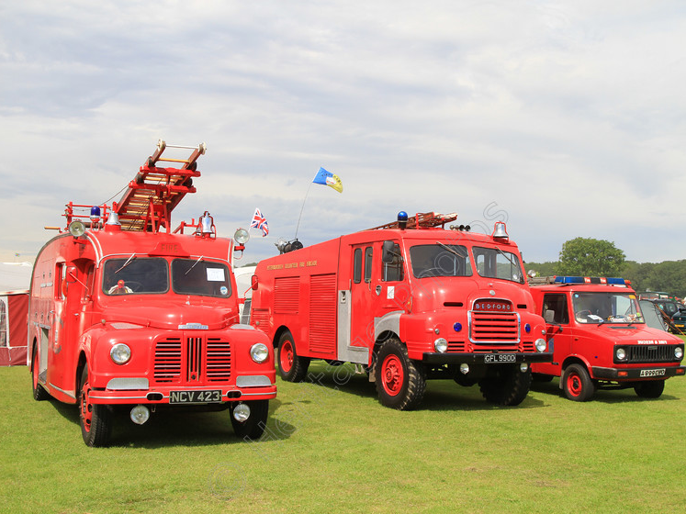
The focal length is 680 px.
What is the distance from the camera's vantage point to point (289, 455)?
299 inches

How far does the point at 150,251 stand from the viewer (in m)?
9.22

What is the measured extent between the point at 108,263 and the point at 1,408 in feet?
12.6

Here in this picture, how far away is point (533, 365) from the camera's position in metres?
13.5

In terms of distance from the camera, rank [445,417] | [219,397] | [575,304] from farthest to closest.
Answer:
[575,304] > [445,417] > [219,397]

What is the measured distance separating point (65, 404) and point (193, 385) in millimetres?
4878

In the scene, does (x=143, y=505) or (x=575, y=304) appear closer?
(x=143, y=505)

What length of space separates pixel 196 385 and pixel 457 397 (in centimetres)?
657

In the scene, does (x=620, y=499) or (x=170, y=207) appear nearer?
(x=620, y=499)

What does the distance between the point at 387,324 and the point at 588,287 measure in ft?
14.9

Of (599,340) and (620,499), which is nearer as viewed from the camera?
(620,499)

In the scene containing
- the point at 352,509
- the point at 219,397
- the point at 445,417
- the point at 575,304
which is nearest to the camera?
the point at 352,509

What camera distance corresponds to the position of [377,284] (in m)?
11.9

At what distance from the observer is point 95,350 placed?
7.36 m

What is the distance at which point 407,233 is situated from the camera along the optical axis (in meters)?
11.6

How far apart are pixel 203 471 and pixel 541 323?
6.41 m

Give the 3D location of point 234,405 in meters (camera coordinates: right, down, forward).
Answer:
(-1.29, 1.77, 8.06)

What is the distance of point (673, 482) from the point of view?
669 cm

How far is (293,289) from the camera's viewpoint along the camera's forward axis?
50.1 feet

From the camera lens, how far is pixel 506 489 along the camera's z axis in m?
6.32

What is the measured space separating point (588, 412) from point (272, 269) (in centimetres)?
842

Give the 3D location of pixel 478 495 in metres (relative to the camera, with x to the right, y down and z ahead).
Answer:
(1.23, 2.16, 6.11)

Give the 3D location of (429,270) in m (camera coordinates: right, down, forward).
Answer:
(1.44, 0.22, 11.28)
